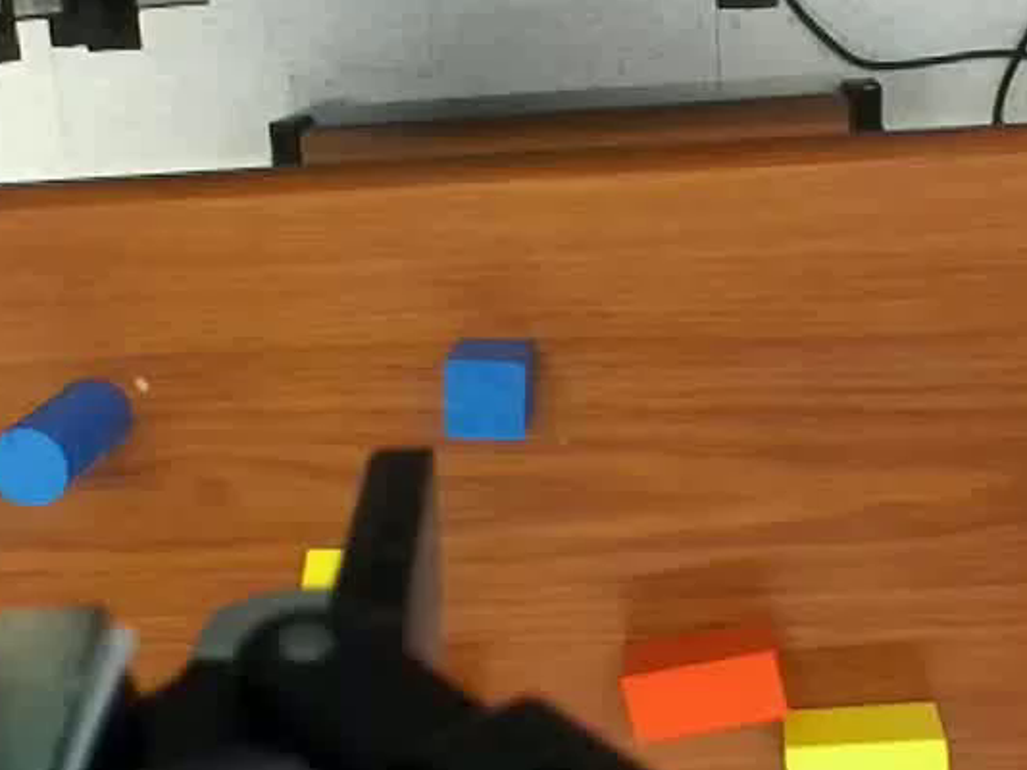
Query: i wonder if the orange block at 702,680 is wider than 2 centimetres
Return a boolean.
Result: true
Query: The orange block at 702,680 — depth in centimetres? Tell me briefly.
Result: It's 54.2 centimetres away.
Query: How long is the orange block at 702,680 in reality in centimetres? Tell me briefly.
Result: 6.1 centimetres, roughly.
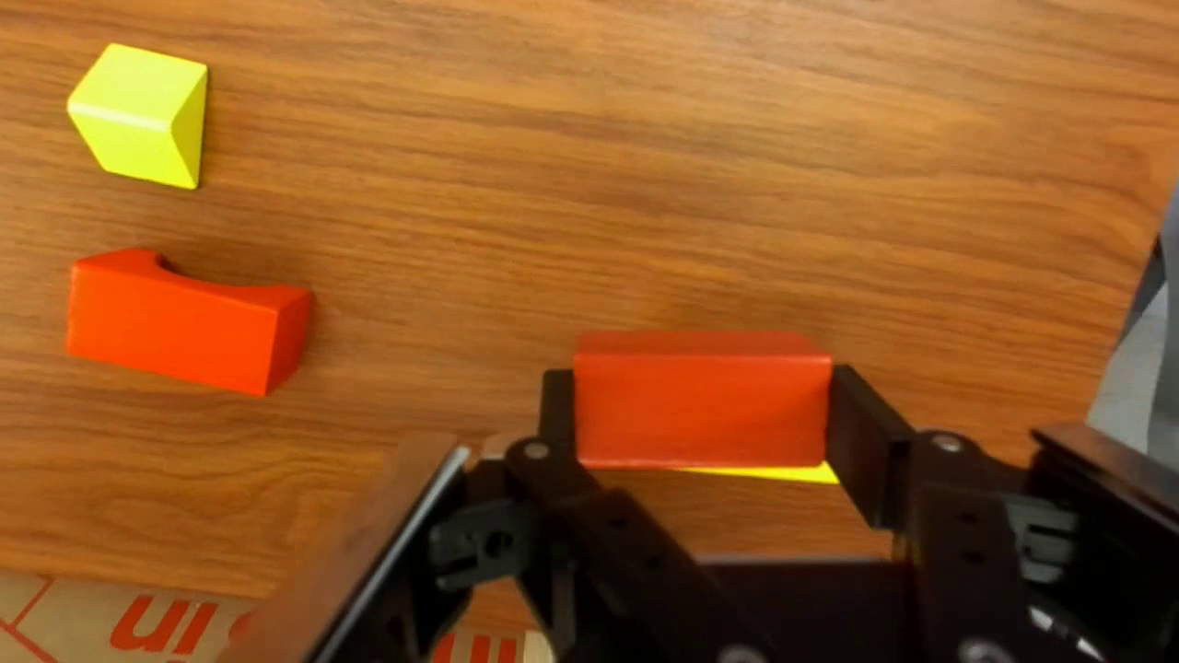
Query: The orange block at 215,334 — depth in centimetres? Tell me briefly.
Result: It's 20.3 centimetres away.
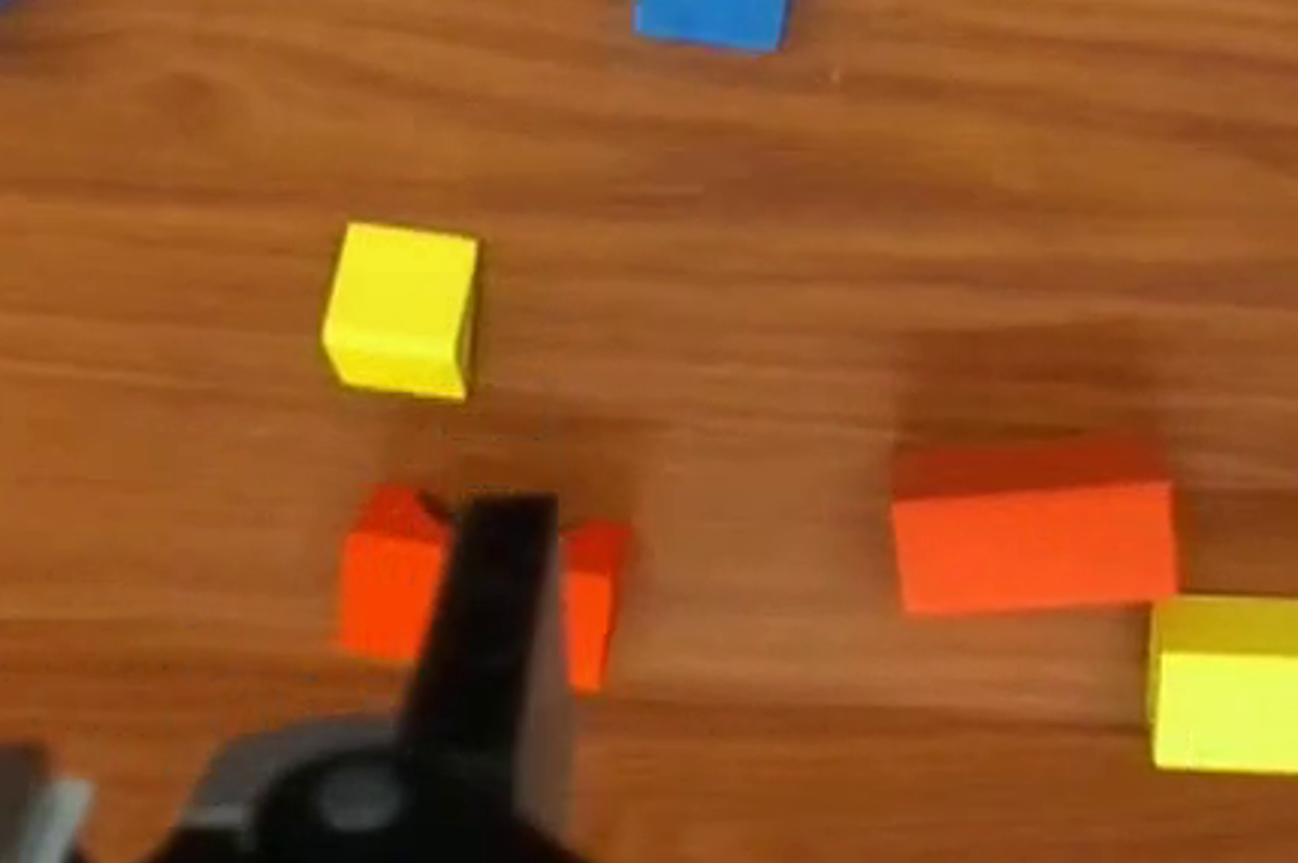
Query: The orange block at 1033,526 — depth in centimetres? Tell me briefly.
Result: It's 47.9 centimetres away.
